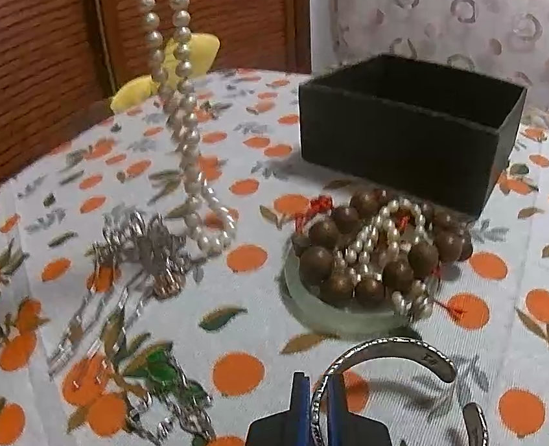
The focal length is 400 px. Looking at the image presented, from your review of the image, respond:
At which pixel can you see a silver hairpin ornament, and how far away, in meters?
[146, 247], 0.222 meters

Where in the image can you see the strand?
(178, 65)

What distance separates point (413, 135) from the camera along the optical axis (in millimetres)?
213

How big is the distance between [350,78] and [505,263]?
0.182m

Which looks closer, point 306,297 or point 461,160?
point 306,297

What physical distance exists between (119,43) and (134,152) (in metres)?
0.653

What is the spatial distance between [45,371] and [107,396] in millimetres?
41

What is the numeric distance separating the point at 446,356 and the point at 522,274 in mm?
72

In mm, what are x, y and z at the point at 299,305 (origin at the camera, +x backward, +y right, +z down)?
(-172, 11, 36)

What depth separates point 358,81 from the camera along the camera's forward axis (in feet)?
0.987

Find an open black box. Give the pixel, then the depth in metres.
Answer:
[411, 127], 0.211 metres

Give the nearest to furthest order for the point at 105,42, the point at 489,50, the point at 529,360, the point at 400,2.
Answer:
the point at 529,360 → the point at 105,42 → the point at 489,50 → the point at 400,2

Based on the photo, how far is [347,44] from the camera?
2.185 m

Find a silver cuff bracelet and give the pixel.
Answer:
(405, 363)

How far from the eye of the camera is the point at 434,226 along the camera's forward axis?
18.4cm

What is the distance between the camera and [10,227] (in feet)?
0.873

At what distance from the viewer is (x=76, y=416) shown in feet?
0.449

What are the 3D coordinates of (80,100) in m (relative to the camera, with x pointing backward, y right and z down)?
(-0.832, -0.455, -0.299)

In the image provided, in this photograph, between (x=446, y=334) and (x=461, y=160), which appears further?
(x=461, y=160)

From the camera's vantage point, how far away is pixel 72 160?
13.62 inches

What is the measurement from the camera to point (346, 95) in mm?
228
